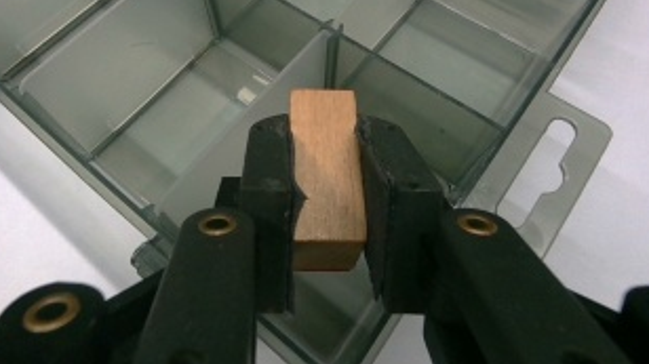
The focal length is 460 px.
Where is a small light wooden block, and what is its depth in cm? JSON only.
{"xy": [329, 234], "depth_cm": 7.8}
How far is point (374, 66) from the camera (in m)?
0.11
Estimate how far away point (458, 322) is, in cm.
6.5
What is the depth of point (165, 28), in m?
0.14
